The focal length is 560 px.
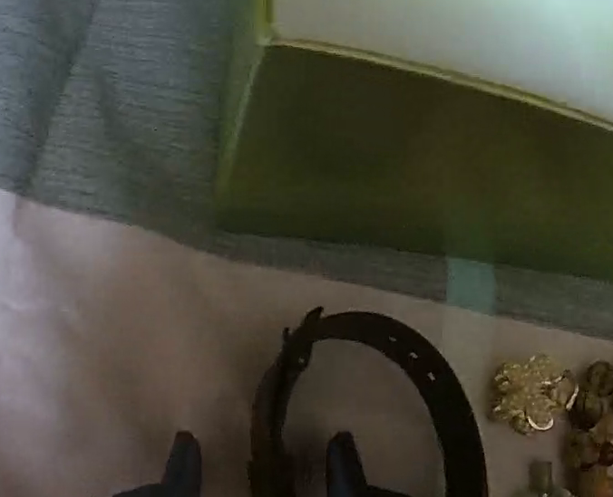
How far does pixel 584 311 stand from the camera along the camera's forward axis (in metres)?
0.165

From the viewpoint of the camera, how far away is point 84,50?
0.501ft

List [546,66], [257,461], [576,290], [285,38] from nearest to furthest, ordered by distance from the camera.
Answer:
[285,38], [257,461], [576,290], [546,66]

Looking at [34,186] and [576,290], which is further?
[576,290]

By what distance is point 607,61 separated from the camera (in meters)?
0.221

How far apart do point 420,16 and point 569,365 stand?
0.435 feet

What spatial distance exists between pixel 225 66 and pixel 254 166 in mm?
64

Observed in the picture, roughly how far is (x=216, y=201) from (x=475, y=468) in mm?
91

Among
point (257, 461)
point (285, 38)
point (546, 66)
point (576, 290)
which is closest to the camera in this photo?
point (285, 38)

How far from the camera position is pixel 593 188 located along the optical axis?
115 mm

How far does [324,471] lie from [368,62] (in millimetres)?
94

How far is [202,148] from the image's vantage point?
150 mm

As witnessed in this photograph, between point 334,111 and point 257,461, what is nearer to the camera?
point 334,111

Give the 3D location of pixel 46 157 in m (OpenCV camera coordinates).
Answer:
(-0.068, -0.026, 0.136)

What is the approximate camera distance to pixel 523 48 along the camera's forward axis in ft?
0.672

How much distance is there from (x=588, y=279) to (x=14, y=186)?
0.579ft

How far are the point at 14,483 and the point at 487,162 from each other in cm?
12.5

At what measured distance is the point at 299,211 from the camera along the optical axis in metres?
0.133

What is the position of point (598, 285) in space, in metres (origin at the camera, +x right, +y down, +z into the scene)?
(0.100, 0.010, 0.171)

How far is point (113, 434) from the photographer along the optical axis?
117 millimetres

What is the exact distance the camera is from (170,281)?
0.441 feet

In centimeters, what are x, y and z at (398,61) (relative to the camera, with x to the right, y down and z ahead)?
(1.5, -3.0, 8.4)

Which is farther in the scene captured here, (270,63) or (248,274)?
(248,274)
